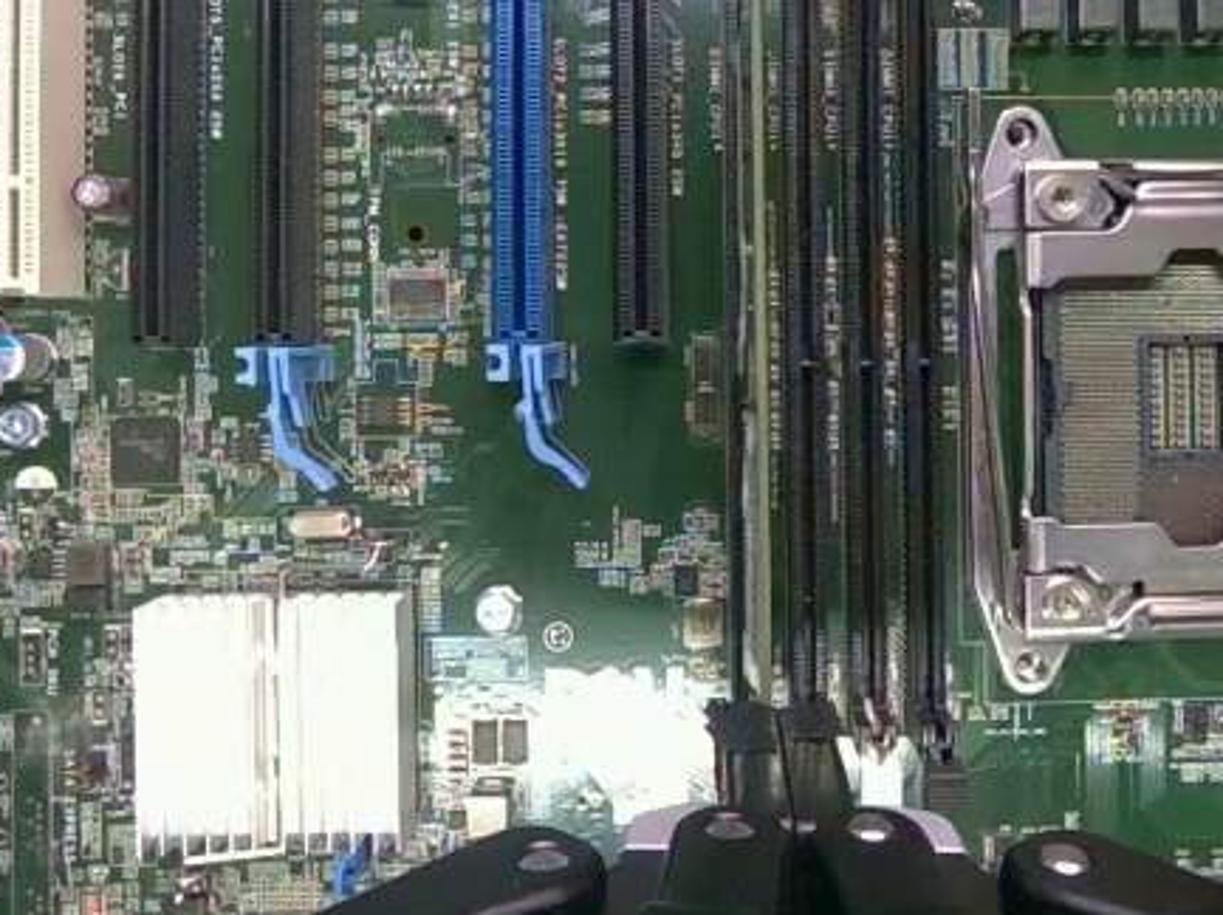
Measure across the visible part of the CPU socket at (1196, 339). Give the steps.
True span ≈ 8.4 cm
Opposite edges: (1193, 161), (1203, 635)
Apparent span = sqrt((1203 - 1193)^2 + (635 - 161)^2) = 474 px
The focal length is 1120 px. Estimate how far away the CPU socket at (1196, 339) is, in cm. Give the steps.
Depth = focal length * true span / apparent span = 1120 * 8.4 / 474 = 19.8 cm
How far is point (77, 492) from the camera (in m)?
0.194
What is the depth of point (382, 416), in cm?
19.6
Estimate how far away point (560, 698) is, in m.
0.196
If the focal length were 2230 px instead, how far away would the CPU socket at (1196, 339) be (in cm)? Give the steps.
Depth = focal length * true span / apparent span = 2230 * 8.4 / 474 = 39.5 cm
